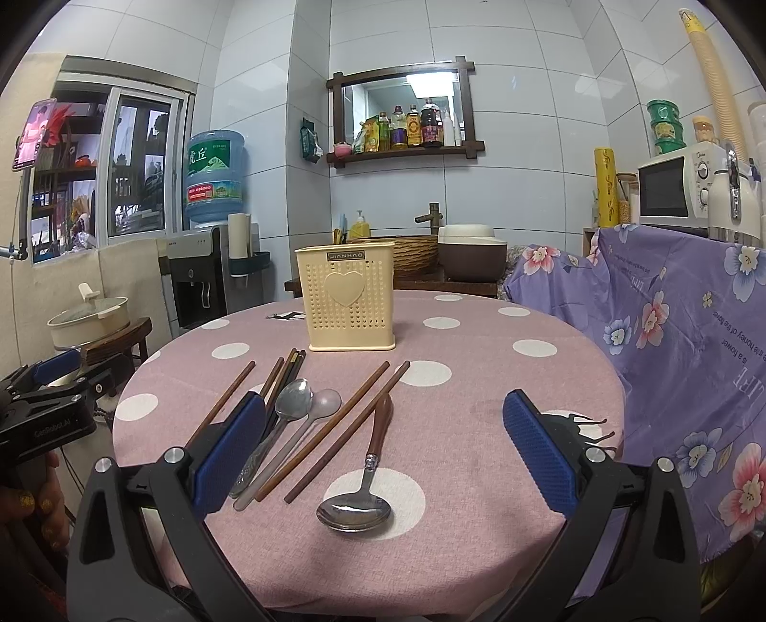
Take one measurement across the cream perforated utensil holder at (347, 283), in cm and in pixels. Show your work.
True size ≈ 13.0 cm
Edges: (303, 297), (392, 296)
Apparent size = sqrt((392 - 303)^2 + (297 - 296)^2) = 89 px
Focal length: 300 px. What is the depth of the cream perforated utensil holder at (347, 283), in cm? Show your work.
Distance = focal length * true size / apparent size = 300 * 13.0 / 89 = 43.8 cm
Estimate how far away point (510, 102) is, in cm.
107.0
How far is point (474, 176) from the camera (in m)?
1.238
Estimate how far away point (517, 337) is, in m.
0.454
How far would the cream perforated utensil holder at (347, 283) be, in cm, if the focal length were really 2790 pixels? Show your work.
Distance = focal length * true size / apparent size = 2790 * 13.0 / 89 = 407.5 cm
